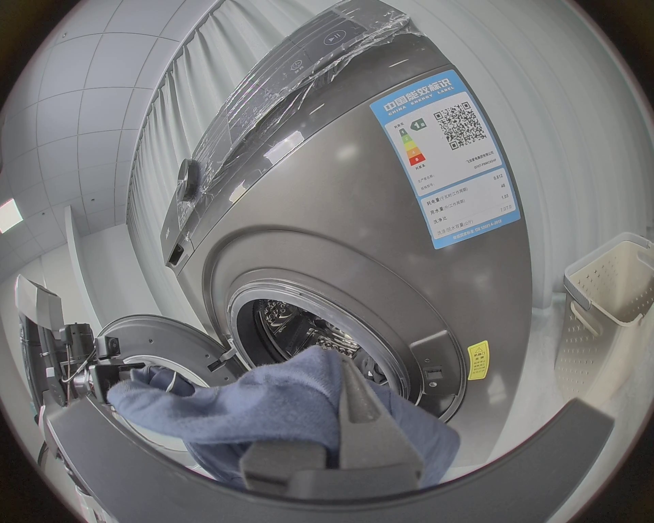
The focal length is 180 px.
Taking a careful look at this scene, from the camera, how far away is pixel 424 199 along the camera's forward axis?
103mm

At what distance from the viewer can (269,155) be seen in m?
0.136

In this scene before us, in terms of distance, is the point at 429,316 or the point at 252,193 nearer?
the point at 429,316

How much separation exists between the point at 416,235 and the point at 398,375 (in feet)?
0.507

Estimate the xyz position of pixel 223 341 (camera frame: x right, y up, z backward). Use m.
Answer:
(-0.243, -0.189, -0.357)

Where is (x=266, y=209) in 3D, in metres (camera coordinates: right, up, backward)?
(-0.057, 0.049, -0.159)

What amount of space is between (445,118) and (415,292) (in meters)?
0.126

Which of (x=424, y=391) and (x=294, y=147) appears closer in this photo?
(x=294, y=147)

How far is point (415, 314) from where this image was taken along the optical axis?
141mm

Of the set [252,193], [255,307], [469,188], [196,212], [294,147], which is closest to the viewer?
[469,188]

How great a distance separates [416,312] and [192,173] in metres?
0.294

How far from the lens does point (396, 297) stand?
14.3 centimetres

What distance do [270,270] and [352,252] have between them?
0.107 metres

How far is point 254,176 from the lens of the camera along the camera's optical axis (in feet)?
0.493

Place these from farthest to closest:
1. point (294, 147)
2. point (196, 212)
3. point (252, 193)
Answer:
point (196, 212), point (252, 193), point (294, 147)

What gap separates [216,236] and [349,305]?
0.615ft

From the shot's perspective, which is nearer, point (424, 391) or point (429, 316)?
point (429, 316)

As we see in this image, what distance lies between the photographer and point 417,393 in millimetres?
170

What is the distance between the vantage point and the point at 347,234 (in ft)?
0.448

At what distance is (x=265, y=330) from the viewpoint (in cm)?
38.6

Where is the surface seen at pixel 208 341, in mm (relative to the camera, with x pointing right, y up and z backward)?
(-257, -174, -319)

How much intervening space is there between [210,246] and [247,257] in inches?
2.76

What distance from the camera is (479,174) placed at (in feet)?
0.272
